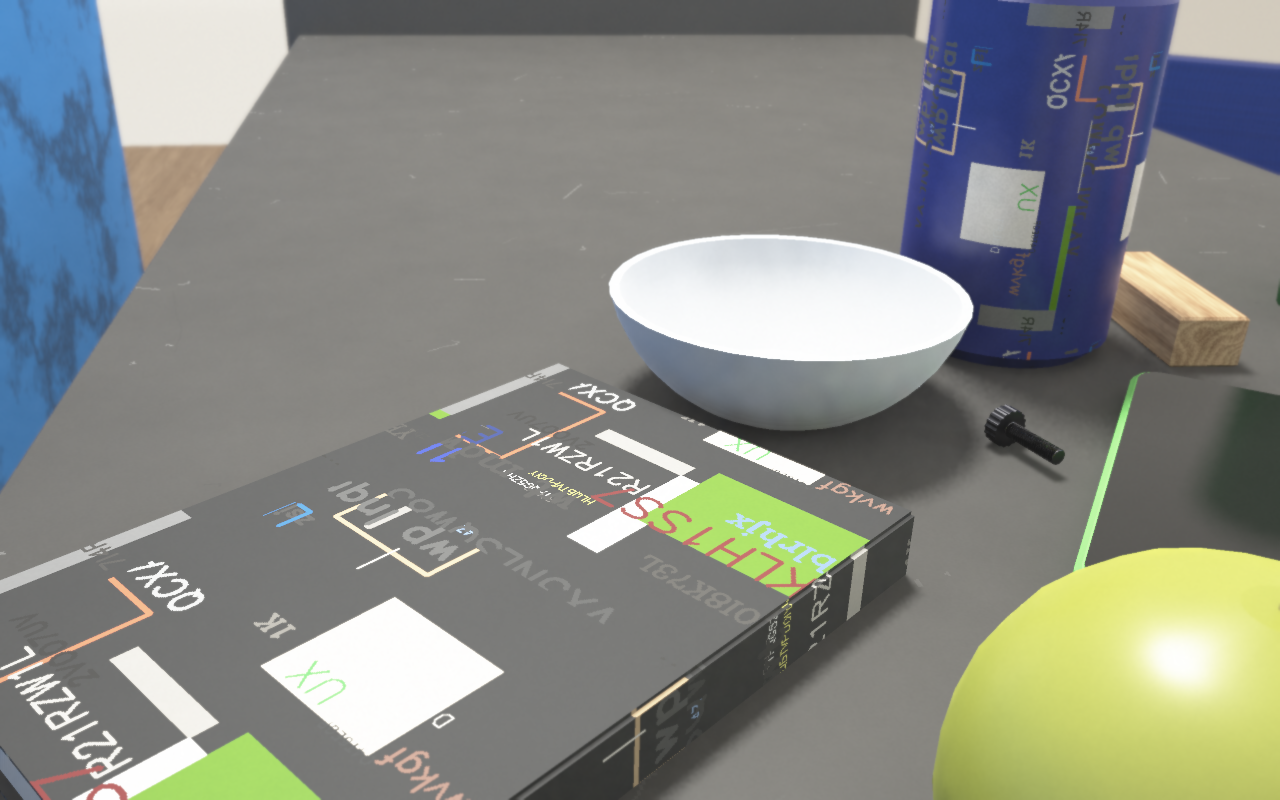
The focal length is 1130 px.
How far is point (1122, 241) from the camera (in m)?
0.380
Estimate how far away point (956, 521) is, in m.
0.300
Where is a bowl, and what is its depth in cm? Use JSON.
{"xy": [790, 319], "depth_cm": 39.8}
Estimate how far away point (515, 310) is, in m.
0.432
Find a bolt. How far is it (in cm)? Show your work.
Position in the image: (1013, 431)
Opposite edges: (989, 417), (1063, 458)
Size in pixels = sqrt((1063 - 989)^2 + (458 - 417)^2) = 85 px
True size ≈ 2.5 cm
Depth = focal length * true size / size in pixels = 1130 * 2.5 / 85 = 33.2 cm
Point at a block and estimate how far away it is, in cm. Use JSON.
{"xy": [1176, 315], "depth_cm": 39.2}
